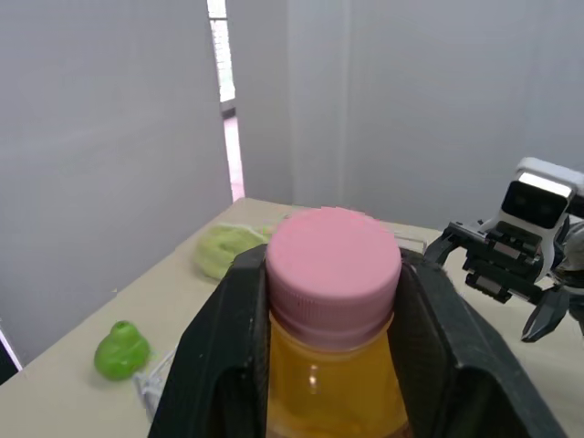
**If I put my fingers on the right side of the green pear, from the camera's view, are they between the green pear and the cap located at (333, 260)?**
Yes

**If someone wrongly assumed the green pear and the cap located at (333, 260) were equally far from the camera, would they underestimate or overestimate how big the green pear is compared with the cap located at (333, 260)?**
Underestimate

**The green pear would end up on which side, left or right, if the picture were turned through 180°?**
Right

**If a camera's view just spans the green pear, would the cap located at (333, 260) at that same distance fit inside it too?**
Yes

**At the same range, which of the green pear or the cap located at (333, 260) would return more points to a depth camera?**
The green pear

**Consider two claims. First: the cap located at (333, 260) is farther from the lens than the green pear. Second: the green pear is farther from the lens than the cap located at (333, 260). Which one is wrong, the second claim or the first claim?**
The first claim

